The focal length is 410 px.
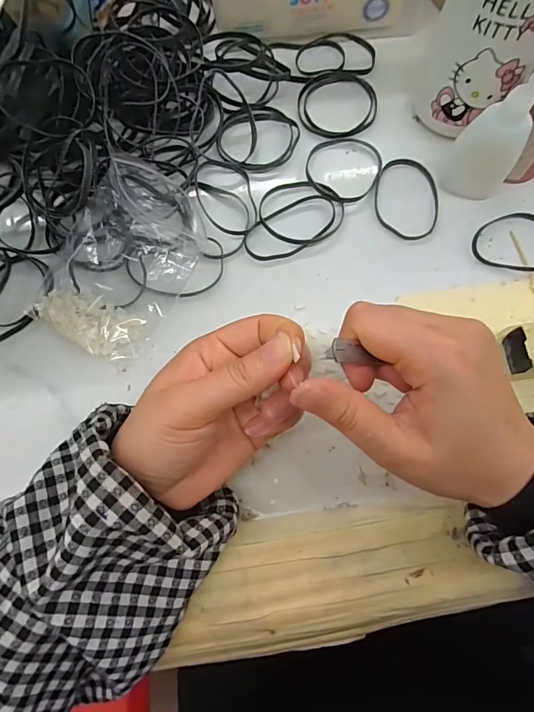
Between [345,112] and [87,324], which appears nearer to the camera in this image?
[87,324]

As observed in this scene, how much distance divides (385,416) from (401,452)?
17 millimetres

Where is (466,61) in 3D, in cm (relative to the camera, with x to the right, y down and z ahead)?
(13.2, -19.4, 27.3)

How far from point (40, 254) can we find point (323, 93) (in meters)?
0.261

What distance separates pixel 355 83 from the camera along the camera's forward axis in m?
0.340

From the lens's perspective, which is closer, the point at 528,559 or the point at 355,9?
the point at 528,559

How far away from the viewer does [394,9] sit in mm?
342

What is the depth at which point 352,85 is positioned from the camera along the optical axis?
341 millimetres

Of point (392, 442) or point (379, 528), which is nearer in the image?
point (392, 442)

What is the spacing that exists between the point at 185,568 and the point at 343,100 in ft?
1.188

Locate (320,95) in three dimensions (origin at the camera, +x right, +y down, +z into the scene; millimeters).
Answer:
(44, -216, 342)

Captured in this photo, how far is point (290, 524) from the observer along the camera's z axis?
0.844 ft

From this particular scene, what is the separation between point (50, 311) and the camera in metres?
0.293

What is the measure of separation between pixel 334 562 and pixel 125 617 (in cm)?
11.9

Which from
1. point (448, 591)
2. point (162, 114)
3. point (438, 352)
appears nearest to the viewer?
point (438, 352)

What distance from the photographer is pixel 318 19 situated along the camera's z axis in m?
0.341

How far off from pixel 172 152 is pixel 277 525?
0.282m

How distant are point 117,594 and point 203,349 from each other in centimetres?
13.0

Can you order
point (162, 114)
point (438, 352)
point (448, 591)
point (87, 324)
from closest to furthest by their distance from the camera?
point (438, 352)
point (448, 591)
point (87, 324)
point (162, 114)

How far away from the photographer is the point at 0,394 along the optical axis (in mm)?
289

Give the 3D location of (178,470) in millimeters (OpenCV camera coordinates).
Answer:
(-42, 55, 196)

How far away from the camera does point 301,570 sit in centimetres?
24.6

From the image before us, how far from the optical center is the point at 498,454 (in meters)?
0.182
